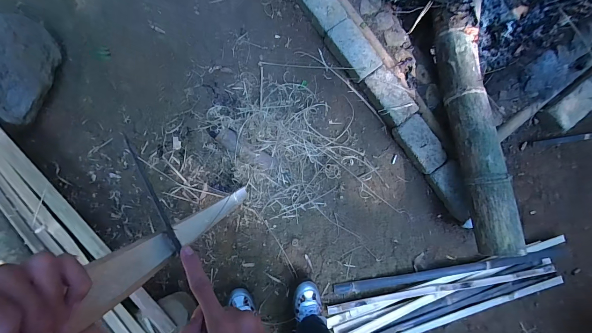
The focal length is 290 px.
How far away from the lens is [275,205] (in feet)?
3.35

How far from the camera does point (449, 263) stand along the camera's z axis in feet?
3.54

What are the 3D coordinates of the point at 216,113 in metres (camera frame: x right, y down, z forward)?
(-0.283, -0.186, 1.019)

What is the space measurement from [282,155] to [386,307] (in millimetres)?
656

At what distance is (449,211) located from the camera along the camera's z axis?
3.534ft

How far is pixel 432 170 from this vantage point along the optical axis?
1.03 metres

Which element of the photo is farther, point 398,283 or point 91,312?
point 398,283

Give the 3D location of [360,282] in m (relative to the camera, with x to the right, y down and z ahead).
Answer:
(0.233, 0.420, 1.043)

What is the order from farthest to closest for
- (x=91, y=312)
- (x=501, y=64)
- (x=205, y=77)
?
(x=501, y=64) → (x=205, y=77) → (x=91, y=312)

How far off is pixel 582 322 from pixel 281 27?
1642 millimetres

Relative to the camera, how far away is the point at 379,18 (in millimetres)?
1062

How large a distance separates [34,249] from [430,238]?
1232 mm

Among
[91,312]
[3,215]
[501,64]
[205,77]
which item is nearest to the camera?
[91,312]

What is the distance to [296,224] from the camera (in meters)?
1.03

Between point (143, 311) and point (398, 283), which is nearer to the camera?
point (143, 311)

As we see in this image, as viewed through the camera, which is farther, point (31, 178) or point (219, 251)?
point (219, 251)

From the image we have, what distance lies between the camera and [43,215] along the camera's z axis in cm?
76.9

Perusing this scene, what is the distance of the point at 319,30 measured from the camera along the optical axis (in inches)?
41.36

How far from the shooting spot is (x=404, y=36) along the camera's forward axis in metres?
1.07

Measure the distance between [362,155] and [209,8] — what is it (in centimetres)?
77.4

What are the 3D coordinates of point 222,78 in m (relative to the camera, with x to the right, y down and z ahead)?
(-0.267, -0.320, 1.044)

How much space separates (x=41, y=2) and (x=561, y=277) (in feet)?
6.99

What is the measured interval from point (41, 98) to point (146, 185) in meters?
0.39
